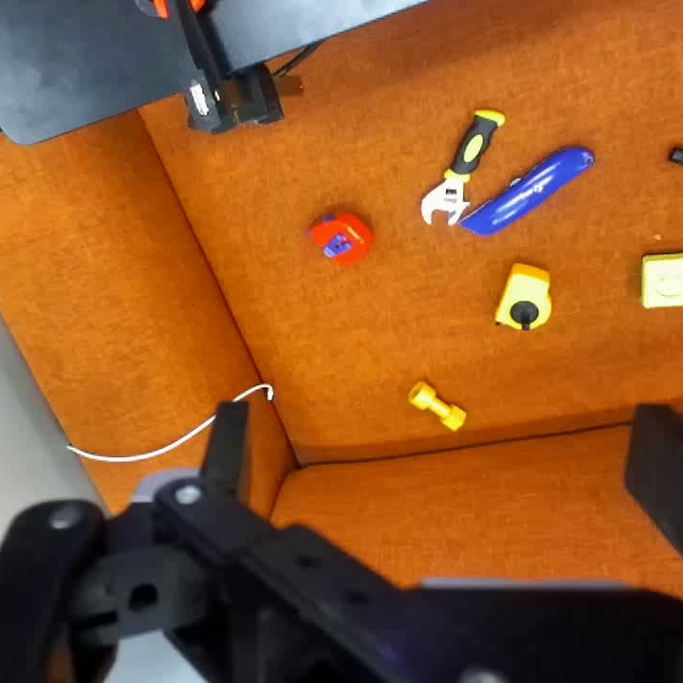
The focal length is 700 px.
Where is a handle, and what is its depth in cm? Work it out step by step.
Pixel: (489, 119)
Opposite edges: (460, 179), (492, 111)
Size in pixels = √((492 − 460)² + (179 − 111)²) = 75 px
Physical size ≈ 6.7 cm
Depth = focal length × physical size / size in pixels = 700 × 6.7 / 75 = 62.5 cm
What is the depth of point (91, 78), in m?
0.46
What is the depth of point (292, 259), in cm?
76.8
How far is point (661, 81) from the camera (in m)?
0.60
